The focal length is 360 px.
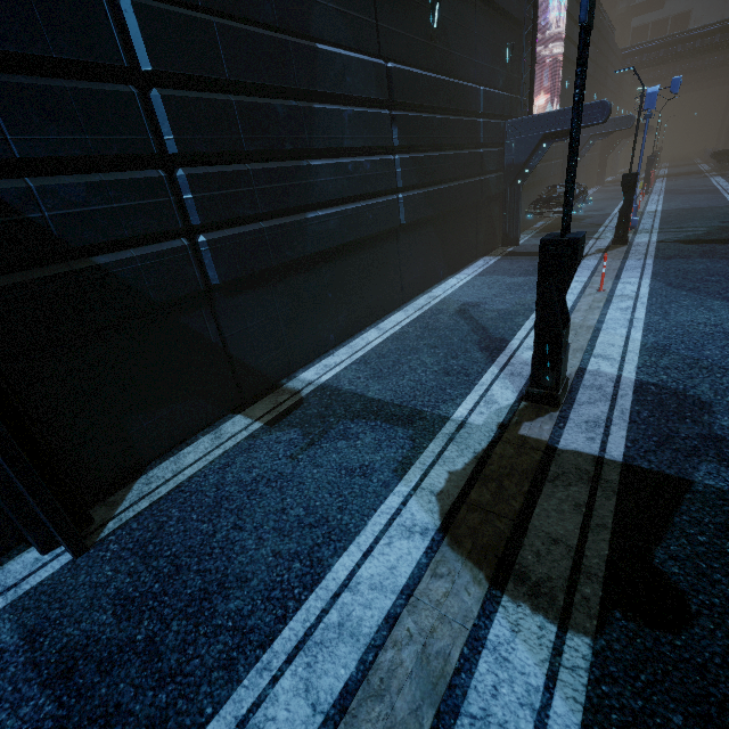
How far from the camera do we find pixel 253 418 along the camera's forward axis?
6.54 meters

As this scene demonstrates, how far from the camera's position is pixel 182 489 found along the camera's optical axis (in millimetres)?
5133

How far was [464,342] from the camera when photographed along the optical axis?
819 cm

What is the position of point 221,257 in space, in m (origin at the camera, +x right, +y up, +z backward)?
(-2.32, 1.73, -5.92)

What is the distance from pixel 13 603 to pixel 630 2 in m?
102

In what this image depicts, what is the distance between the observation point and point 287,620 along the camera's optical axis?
132 inches

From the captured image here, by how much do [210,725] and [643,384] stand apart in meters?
6.85

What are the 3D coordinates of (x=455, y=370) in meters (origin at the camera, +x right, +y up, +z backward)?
(1.76, -0.12, -7.08)

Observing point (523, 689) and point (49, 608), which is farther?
point (49, 608)

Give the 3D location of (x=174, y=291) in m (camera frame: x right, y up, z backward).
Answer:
(-2.82, 1.09, -5.41)

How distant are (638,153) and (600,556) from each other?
104962 millimetres

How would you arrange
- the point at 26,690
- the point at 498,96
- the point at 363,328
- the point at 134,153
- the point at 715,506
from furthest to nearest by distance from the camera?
1. the point at 498,96
2. the point at 363,328
3. the point at 134,153
4. the point at 715,506
5. the point at 26,690

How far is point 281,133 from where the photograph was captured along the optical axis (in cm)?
646

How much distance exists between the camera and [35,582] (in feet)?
13.4

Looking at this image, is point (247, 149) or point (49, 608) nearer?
point (49, 608)

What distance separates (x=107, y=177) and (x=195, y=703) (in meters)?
5.63

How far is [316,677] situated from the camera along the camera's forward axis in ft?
9.61

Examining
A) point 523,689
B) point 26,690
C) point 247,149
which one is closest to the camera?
point 523,689

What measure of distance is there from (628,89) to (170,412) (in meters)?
66.1

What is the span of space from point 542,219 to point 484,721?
997 inches

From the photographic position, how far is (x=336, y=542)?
13.2ft

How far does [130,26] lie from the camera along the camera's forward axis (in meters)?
4.54

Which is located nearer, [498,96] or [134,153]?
[134,153]
